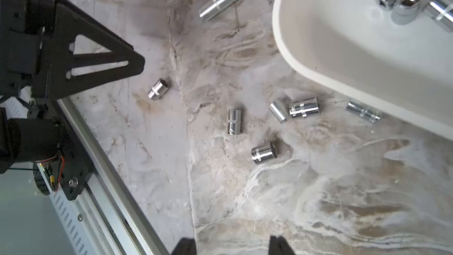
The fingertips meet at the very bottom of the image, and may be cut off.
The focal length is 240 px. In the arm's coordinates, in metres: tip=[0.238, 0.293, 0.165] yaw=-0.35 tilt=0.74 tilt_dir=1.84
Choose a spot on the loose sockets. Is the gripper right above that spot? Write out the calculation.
Loose sockets: at (303, 107)
Spot straight below the gripper: (309, 189)
Error right in the picture: about 0.000 m
Error up in the picture: about 0.069 m
Picture right, in the arm's axes = (cos(yaw), sin(yaw)) = (cos(-0.35), sin(-0.35)) = (0.939, -0.343)
Picture up, in the arm's axes = (-sin(yaw), cos(yaw)) = (0.343, 0.939)
Move = error right * picture right + error up * picture up = 0.000 * (0.939, -0.343) + 0.069 * (0.343, 0.939) = (0.024, 0.065) m
Target = tip + move = (0.238, 0.293) + (0.024, 0.065) = (0.262, 0.358) m
Length of the move = sqrt(0.024^2 + 0.065^2) = 0.069 m
Lined up (within 0.02 m)? 0.069 >= 0.02, so no
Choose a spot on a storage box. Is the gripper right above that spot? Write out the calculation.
Storage box: at (277, 21)
Spot straight below the gripper: (309, 189)
Error right in the picture: about -0.005 m
Error up in the picture: about 0.123 m
Picture right, in the arm's axes = (cos(yaw), sin(yaw)) = (cos(-0.35), sin(-0.35)) = (0.939, -0.343)
Picture up, in the arm's axes = (-sin(yaw), cos(yaw)) = (0.343, 0.939)
Move = error right * picture right + error up * picture up = -0.005 * (0.939, -0.343) + 0.123 * (0.343, 0.939) = (0.037, 0.117) m
Target = tip + move = (0.238, 0.293) + (0.037, 0.117) = (0.275, 0.410) m
Length of the move = sqrt(0.037^2 + 0.117^2) = 0.123 m
Lined up (within 0.02 m)? 0.123 >= 0.02, so no
